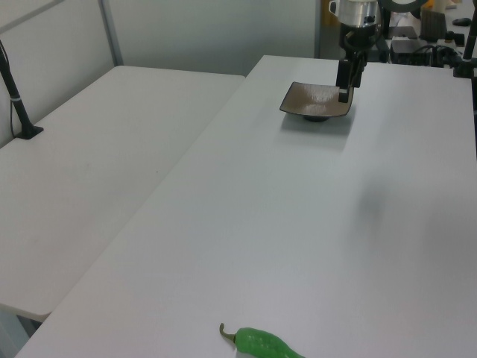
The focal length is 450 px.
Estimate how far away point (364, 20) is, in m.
0.933
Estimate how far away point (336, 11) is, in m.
0.986
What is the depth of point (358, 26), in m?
0.953
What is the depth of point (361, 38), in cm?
96.1
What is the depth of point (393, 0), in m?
0.812
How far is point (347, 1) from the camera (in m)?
0.927
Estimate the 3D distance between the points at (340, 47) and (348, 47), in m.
0.021
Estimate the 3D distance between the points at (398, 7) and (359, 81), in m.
0.282
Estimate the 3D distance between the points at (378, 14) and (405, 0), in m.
0.140
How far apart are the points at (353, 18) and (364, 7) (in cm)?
2.9
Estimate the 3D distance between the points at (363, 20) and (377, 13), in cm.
3.4
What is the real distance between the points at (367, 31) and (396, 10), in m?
0.124
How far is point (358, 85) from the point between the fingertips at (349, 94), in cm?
4.5
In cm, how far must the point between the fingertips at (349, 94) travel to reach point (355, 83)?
4.5
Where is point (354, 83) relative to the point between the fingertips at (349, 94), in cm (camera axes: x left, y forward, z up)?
-1.7, 2.7, 3.2
